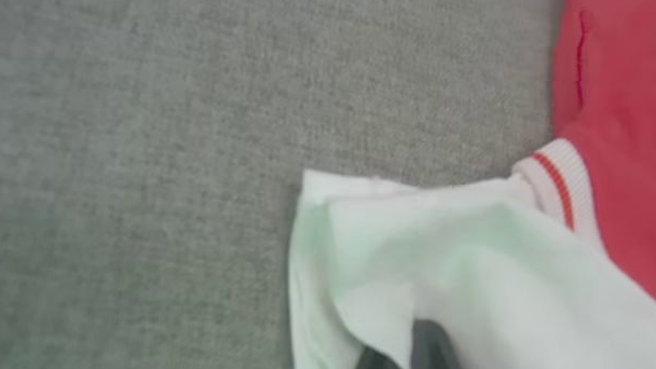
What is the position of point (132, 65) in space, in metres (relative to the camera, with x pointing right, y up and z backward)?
(-0.038, 0.023, -0.114)

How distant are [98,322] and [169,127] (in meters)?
0.038

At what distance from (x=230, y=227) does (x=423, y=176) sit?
41mm

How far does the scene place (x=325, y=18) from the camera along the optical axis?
0.132 m

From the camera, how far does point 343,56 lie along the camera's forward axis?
0.415ft

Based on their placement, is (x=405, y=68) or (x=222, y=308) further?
(x=405, y=68)

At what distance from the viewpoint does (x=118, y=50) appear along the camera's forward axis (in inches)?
4.52

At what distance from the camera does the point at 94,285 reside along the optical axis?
90 mm

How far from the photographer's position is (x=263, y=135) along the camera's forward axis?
0.111m

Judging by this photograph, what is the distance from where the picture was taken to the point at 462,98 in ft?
0.419

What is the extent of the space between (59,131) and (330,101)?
5.1 centimetres

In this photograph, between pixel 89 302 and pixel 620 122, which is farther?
pixel 620 122

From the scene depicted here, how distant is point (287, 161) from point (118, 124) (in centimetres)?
3.1

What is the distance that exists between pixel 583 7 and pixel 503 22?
0.123ft

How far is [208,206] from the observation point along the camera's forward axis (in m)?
0.100

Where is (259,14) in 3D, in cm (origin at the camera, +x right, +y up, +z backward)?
(-1.5, 3.8, -12.8)

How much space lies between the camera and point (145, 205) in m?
0.098

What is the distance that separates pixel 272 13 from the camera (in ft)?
0.423

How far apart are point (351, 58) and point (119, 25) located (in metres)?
0.048

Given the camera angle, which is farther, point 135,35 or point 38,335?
point 135,35

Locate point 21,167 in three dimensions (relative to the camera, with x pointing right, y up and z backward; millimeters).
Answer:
(-51, 2, -98)
